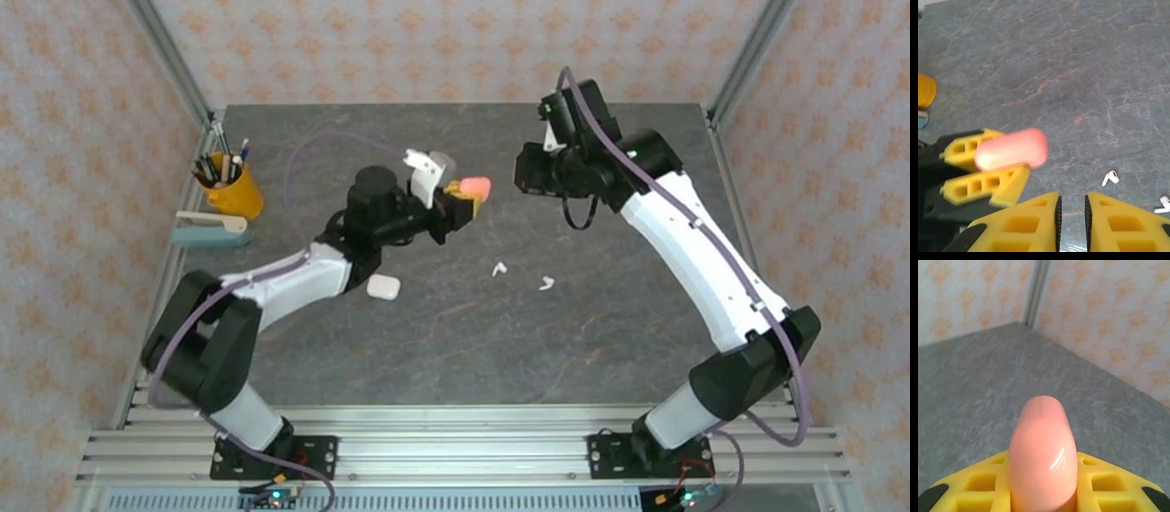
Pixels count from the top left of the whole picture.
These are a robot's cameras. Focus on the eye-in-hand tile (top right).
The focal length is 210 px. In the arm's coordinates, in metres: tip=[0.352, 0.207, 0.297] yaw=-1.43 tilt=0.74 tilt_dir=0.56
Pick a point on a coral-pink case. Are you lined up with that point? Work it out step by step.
Coral-pink case: pixel (1010, 149)
Spot straight below the gripper: (1130, 176)
Offset right in the image ≈ -0.070 m
Offset up in the image ≈ 0.029 m
Image right, in the arm's axes = (cos(yaw), sin(yaw)) = (cos(-1.43), sin(-1.43)) = (0.140, -0.990)
Image up, in the arm's axes = (-sin(yaw), cos(yaw)) = (0.990, 0.140)
Move = offset right × image right + offset up × image up = -0.070 × (0.140, -0.990) + 0.029 × (0.990, 0.140) = (0.019, 0.073) m
Target = tip + move = (0.352, 0.207) + (0.019, 0.073) = (0.371, 0.280) m
Length of the move = √(0.019² + 0.073²) = 0.075 m
Lined up (within 0.02 m)? 0.075 ≥ 0.02, so no
